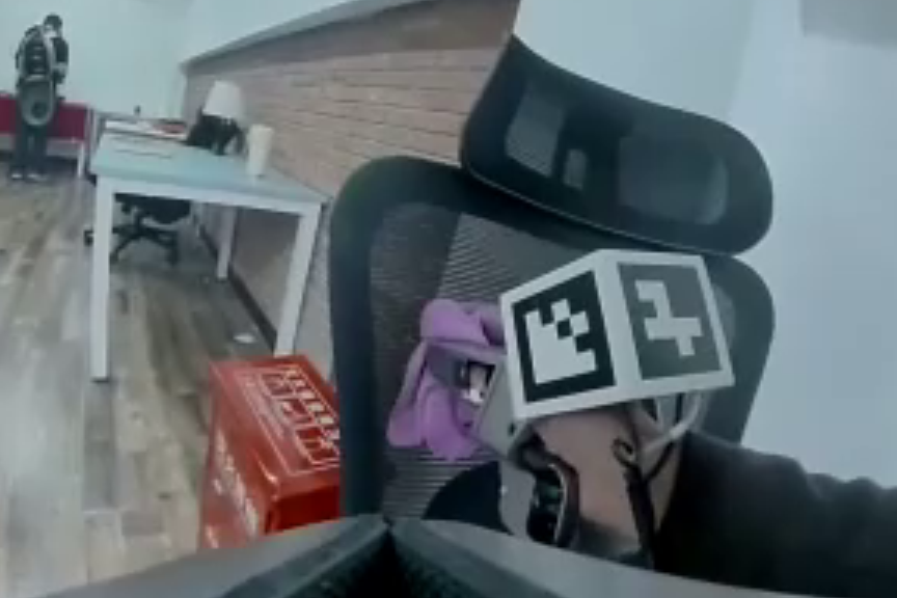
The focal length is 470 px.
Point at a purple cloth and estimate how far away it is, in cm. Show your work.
Location: (434, 418)
Edge pixels: (430, 453), (465, 304)
Size in the image = sqrt((465 - 430)^2 + (453 - 304)^2) = 153 px
True size: about 11.8 cm
Distance = focal length * true size / size in the image = 470 * 11.8 / 153 = 36.2 cm
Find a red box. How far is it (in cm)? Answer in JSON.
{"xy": [275, 425], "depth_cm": 73.5}
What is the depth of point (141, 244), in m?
3.034
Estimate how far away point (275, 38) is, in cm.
239.2
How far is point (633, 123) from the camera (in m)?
0.448
